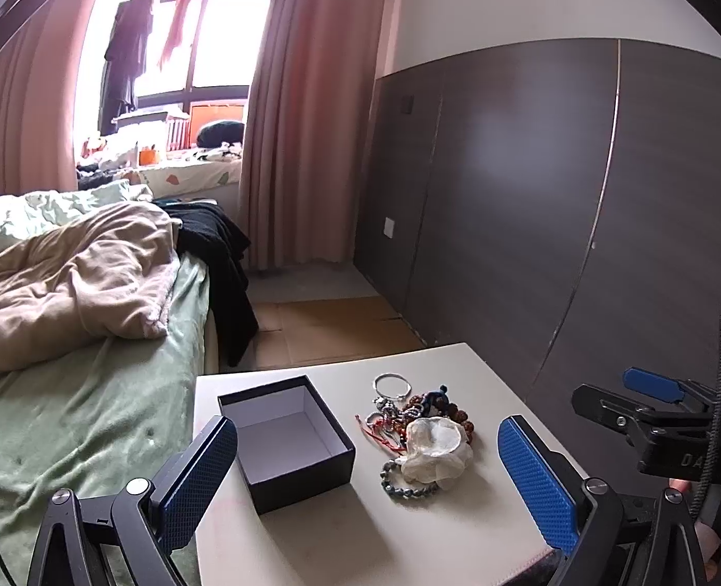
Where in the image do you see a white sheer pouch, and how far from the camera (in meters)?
(436, 455), 0.287 meters

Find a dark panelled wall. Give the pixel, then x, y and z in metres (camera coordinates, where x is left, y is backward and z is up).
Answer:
(545, 199), at (-0.478, -0.709, 0.257)

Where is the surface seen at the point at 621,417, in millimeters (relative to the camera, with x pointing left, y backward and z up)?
(-132, -112, -59)

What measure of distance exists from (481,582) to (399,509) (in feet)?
0.376

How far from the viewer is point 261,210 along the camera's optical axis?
5.195ft

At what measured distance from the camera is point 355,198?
1.795m

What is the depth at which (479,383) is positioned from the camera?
0.444 metres

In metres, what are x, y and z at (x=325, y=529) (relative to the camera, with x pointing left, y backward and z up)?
(0.033, -0.231, -0.214)

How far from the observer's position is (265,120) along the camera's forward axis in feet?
4.515

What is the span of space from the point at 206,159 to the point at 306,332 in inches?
45.14

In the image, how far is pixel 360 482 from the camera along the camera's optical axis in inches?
11.26

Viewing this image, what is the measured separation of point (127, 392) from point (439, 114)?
129.5cm

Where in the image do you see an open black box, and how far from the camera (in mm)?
(288, 440), 324 mm

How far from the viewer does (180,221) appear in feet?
2.657

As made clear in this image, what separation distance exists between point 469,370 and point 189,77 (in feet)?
9.286

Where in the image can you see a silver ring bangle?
(392, 383)

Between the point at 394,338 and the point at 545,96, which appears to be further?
the point at 394,338

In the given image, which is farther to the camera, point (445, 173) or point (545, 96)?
point (445, 173)

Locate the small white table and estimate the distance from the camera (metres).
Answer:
(363,562), 0.203 metres

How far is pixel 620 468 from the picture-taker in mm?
468

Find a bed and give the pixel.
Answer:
(52, 406)

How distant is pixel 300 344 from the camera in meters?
1.235

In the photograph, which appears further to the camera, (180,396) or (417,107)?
(417,107)
